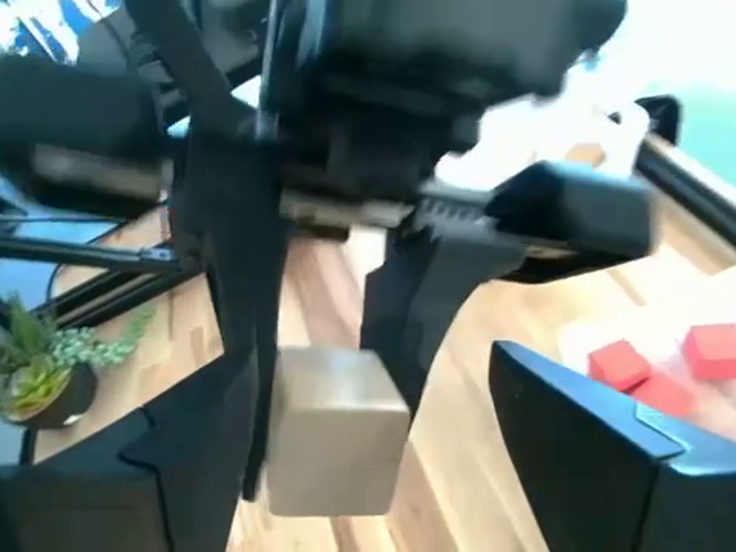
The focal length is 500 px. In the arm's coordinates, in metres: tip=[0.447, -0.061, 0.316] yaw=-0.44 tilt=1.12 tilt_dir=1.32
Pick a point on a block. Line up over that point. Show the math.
Block: pixel (330, 430)
Where the gripper would land: (404, 405)
Error right in the picture ≈ -0.018 m
Error up in the picture ≈ -0.005 m
Picture right, in the arm's axes = (cos(yaw), sin(yaw)) = (cos(-0.44), sin(-0.44)) = (0.905, -0.426)
Picture up, in the arm's axes = (-sin(yaw), cos(yaw)) = (0.426, 0.905)
Move = error right × picture right + error up × picture up = -0.018 × (0.905, -0.426) + (-0.005) × (0.426, 0.905) = (-0.018, 0.003) m
New position = tip + move = (0.447, -0.061) + (-0.018, 0.003) = (0.429, -0.058) m
Length of the move = √((-0.018)² + 0.003²) = 0.018 m
Already lined up (within 0.02 m)? 0.018 < 0.02, so yes
